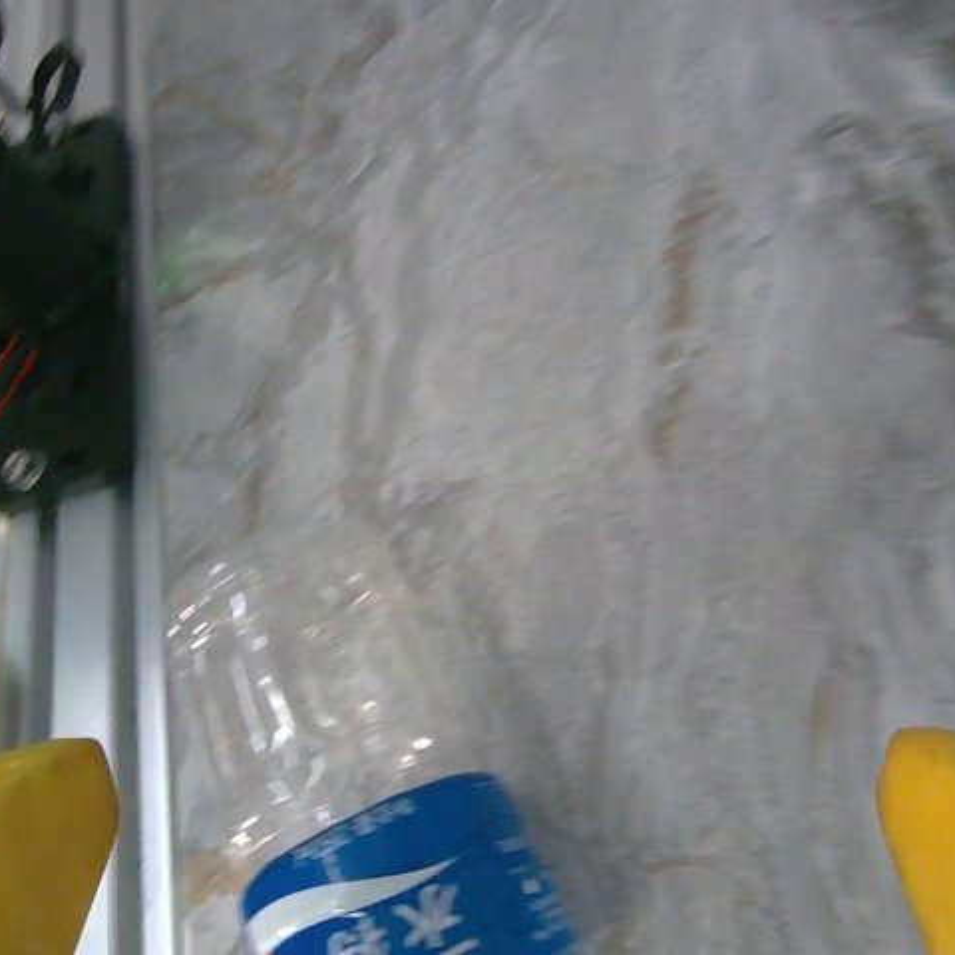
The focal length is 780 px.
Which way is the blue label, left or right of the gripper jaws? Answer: Left.
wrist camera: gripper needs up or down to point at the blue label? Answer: Down.
